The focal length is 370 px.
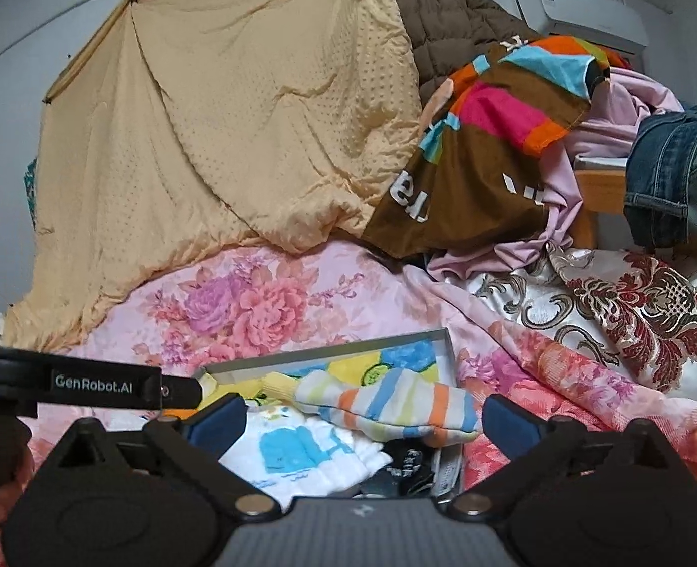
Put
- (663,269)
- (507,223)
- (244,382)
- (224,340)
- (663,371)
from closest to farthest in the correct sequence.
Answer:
(663,371) < (663,269) < (507,223) < (244,382) < (224,340)

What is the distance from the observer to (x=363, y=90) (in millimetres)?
698

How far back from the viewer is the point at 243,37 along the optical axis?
92.4 cm

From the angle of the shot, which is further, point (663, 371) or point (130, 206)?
point (130, 206)

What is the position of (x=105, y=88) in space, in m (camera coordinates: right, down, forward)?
(-0.771, -0.627, 0.870)

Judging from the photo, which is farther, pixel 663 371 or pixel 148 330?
pixel 148 330

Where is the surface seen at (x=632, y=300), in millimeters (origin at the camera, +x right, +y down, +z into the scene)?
(247, 10, 256)

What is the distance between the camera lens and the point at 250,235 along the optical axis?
72.8 cm

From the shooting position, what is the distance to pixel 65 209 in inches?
33.67

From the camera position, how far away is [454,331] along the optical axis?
0.436m

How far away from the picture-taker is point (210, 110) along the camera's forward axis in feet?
2.873

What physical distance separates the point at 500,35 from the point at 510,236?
23.73 inches

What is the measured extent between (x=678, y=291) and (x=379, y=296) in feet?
1.353

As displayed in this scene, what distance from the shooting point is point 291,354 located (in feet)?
1.554

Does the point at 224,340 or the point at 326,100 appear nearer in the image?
the point at 224,340

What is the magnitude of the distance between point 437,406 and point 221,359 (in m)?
0.414

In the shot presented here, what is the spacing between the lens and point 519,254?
442 mm

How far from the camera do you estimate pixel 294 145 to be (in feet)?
2.886

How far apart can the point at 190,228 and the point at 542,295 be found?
662 millimetres

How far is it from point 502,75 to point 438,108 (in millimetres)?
162

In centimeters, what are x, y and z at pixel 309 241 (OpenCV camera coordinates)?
(-7.1, -7.6, 67.1)

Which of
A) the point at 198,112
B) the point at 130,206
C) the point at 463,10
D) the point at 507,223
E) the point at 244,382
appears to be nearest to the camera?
the point at 507,223

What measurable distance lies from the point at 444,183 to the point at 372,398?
38.6 cm
